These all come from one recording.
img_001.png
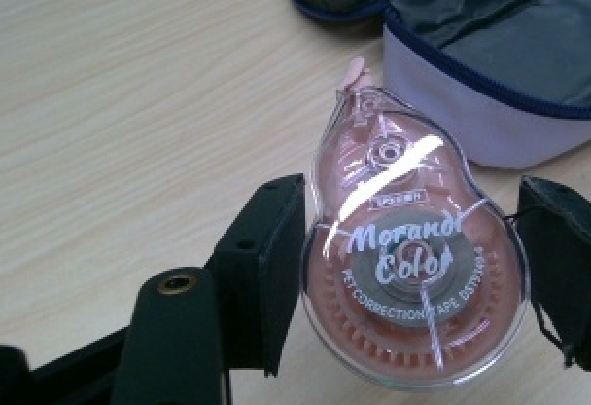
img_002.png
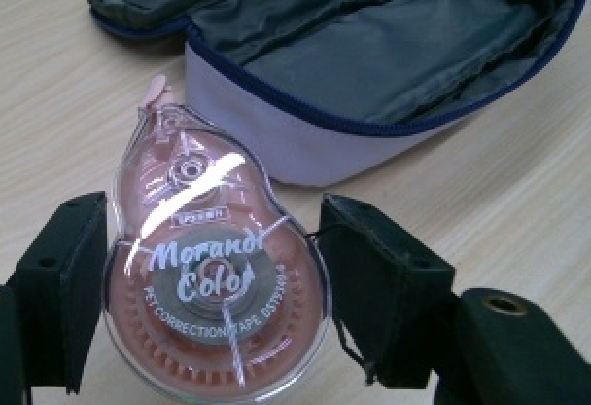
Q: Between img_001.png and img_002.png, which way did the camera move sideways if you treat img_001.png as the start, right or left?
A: Right
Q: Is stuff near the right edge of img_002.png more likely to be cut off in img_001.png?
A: Yes
